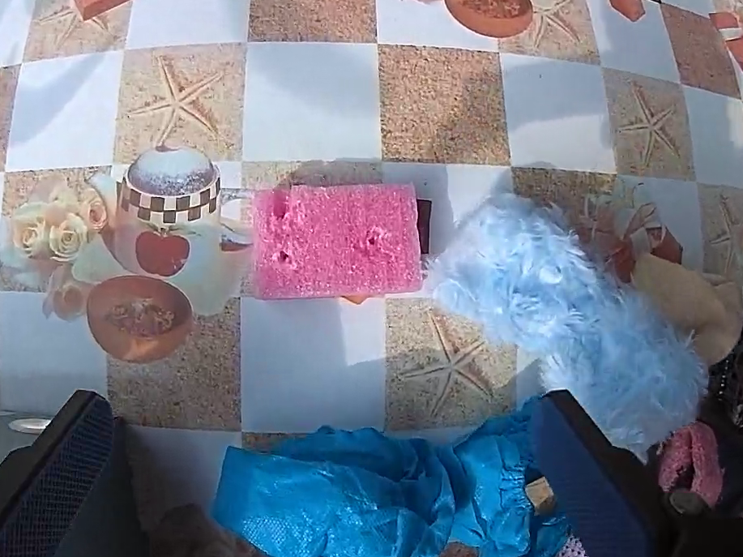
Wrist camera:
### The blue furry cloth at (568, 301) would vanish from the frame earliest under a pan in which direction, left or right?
left

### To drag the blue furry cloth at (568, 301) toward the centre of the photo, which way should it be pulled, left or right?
left

